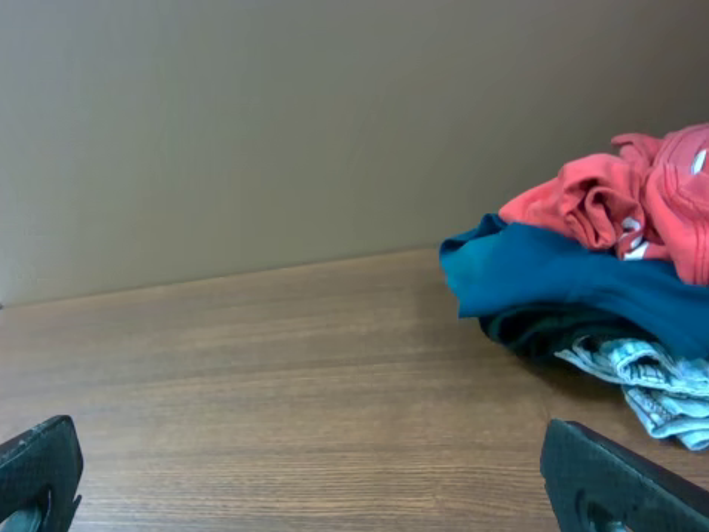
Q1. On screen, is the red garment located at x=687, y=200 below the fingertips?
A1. No.

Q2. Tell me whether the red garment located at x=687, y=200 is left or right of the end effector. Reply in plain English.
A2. I'm going with right.

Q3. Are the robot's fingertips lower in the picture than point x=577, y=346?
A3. Yes.

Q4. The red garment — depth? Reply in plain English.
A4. Around 30.6 cm.

